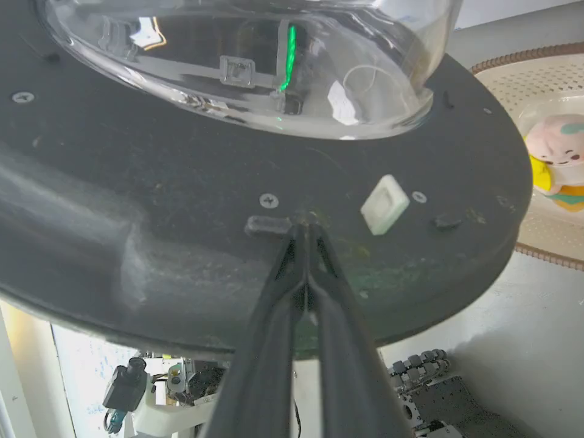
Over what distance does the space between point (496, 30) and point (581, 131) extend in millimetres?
330

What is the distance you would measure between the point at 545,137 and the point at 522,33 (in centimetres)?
28.1

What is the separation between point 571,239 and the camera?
368 millimetres

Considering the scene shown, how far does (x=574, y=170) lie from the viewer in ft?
1.089

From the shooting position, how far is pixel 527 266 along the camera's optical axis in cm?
49.7

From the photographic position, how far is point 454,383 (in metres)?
0.594

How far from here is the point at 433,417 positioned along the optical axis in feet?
1.705

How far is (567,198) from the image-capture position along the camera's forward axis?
0.389m

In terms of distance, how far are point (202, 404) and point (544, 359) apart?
54.6 cm

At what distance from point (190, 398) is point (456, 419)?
513 millimetres

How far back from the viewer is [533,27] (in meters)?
0.456

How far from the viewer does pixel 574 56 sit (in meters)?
0.308

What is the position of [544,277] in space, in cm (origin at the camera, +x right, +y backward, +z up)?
(41.8, -47.2, -9.6)

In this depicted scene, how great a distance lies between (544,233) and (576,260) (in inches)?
3.73

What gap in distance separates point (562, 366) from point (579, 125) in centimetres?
39.0

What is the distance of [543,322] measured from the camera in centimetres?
47.6

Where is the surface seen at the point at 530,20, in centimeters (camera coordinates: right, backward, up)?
(39.1, -45.7, 32.5)

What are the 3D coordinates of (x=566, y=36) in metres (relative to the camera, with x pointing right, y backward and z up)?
(0.416, -0.418, 0.277)
